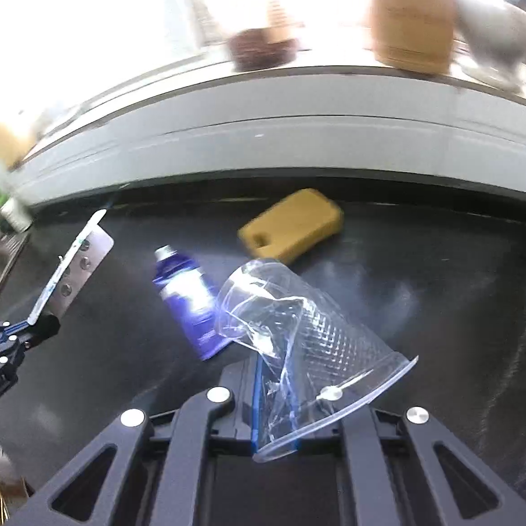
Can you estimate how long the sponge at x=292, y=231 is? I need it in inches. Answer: I'd put the sponge at x=292, y=231 at 4.4 inches.
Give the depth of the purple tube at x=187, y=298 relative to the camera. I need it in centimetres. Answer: It's roughly 29.6 centimetres from the lens.
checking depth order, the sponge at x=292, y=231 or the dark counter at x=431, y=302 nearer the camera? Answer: The nearer one is the dark counter.
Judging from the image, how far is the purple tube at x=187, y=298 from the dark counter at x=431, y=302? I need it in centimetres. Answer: Straight line: 26.0 centimetres.
